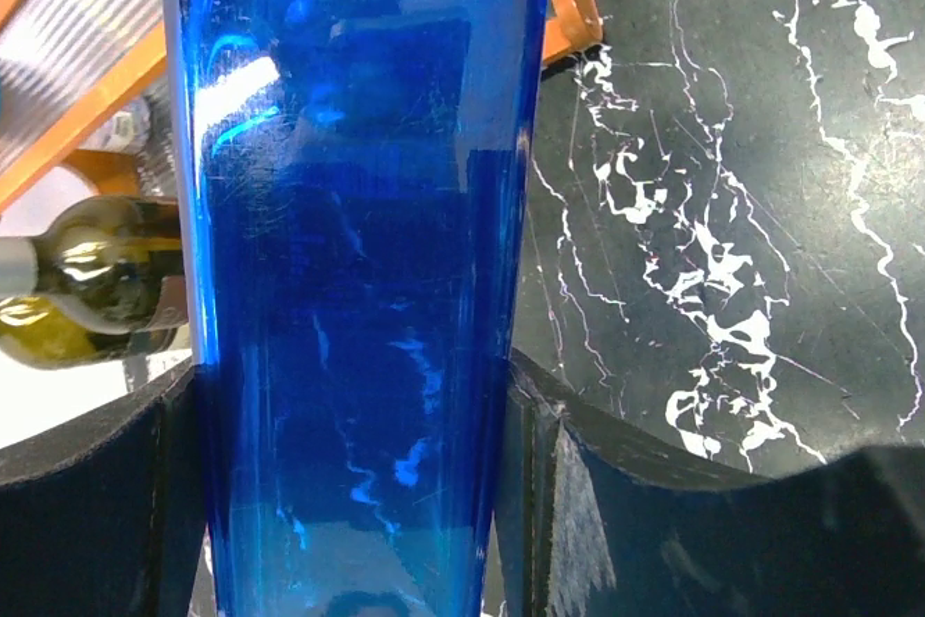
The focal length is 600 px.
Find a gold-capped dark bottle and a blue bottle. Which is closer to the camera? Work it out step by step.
Gold-capped dark bottle: at (102, 263), depth ≈ 28.8 cm
Blue bottle: at (354, 54), depth ≈ 9.6 cm
Comparison: 9.6 < 28.8
Closer to the camera: blue bottle
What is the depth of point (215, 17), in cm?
9.4
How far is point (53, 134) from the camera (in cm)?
39.4
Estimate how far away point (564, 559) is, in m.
0.081
